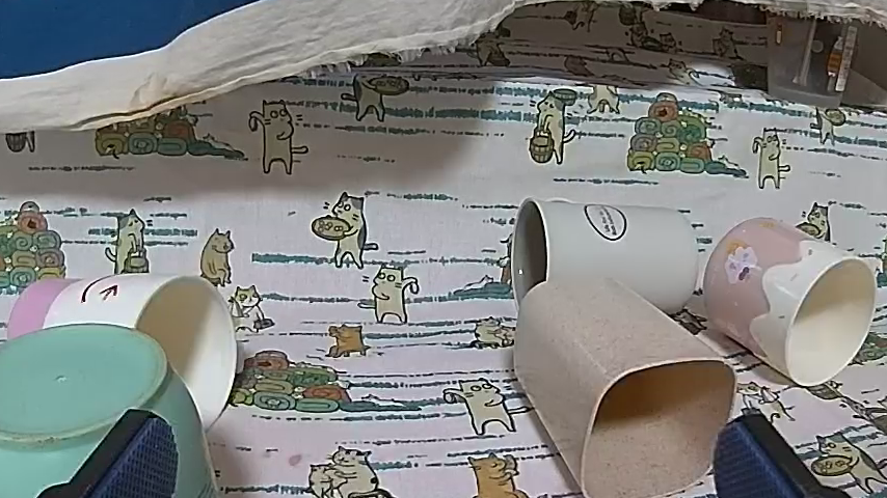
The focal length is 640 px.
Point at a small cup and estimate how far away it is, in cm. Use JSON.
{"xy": [561, 243], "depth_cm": 38.1}
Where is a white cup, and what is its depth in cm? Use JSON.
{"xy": [181, 313], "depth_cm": 28.6}
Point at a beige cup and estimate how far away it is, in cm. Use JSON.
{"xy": [630, 397], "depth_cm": 29.9}
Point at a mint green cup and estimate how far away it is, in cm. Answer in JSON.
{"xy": [30, 411], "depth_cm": 14.5}
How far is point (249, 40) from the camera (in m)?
0.324
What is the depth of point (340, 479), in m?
0.260
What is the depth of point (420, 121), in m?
0.444
